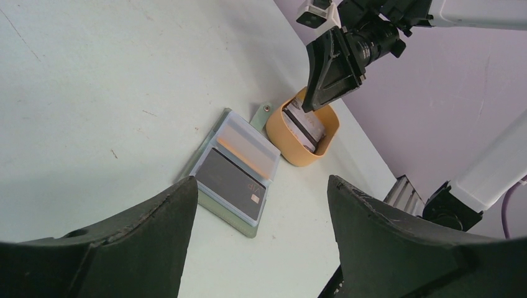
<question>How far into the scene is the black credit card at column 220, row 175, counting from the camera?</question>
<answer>11.8 inches</answer>
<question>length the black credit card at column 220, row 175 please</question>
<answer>3.3 inches</answer>
